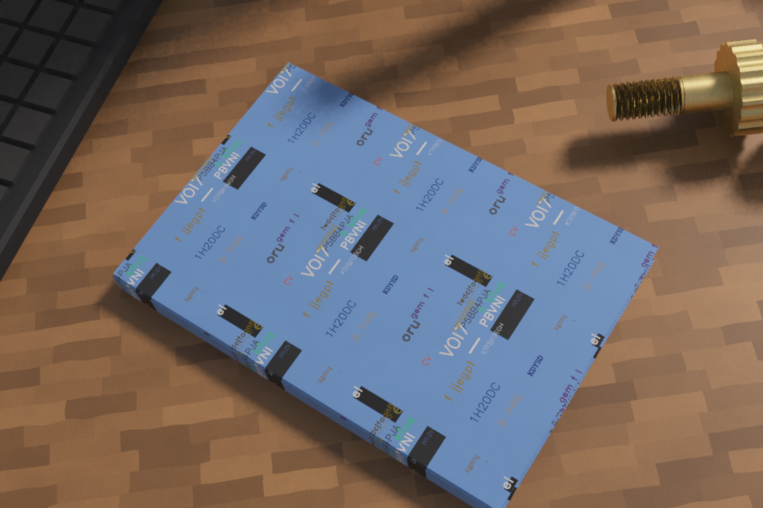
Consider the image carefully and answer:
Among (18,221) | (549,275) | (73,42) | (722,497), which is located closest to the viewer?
(722,497)

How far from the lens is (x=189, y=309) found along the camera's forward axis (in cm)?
41.3

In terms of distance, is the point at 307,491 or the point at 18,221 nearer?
the point at 307,491

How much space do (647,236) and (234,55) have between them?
202mm

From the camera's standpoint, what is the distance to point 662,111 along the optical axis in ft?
1.41

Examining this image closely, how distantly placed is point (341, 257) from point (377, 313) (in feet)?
0.09

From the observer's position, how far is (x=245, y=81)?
0.48 m

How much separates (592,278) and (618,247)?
0.02m

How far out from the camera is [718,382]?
39.5 cm

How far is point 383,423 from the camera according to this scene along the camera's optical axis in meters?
0.39

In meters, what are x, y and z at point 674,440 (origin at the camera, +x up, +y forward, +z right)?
(-0.068, 0.386, 0.107)

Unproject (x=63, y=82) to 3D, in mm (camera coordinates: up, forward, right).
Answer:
(75, 463, -139)

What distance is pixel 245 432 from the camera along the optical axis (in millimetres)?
401

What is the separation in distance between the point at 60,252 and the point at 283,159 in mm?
101

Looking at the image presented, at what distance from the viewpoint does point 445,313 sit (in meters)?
0.40

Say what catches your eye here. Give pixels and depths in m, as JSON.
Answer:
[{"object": "book", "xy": [391, 282], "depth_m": 0.412}]

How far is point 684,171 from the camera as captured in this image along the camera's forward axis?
438 millimetres

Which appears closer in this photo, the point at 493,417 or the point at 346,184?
the point at 493,417
